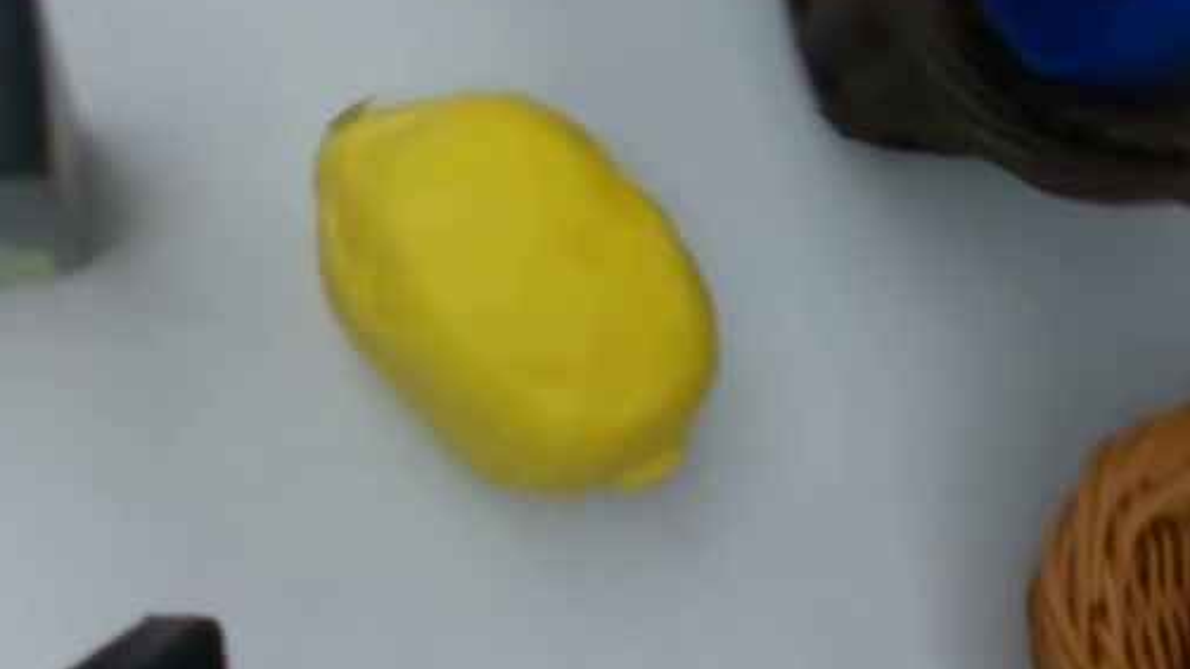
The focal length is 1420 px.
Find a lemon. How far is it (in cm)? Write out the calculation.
Pixel: (517, 288)
Opposite edges: (344, 115), (681, 452)
Size in pixels = √((681 - 344)² + (452 - 115)²) = 477 px
Physical size ≈ 9.0 cm
Depth = focal length × physical size / size in pixels = 1420 × 9.0 / 477 = 26.8 cm
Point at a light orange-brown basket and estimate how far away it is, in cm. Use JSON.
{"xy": [1172, 497], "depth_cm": 29.4}
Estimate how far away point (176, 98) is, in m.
0.29
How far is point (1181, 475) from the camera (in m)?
0.29
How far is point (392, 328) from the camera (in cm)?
25.1
